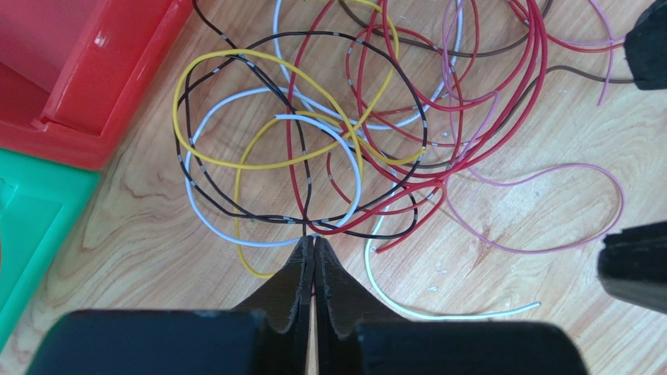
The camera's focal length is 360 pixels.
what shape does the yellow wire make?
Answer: it curls around in big, loose loops.
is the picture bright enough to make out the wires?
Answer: yes, it's well lit and the wires are easy to make out.
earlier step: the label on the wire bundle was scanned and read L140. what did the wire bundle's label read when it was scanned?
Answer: it read L140
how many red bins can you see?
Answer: just one
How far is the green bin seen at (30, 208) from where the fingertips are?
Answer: It measures 4.5 inches.
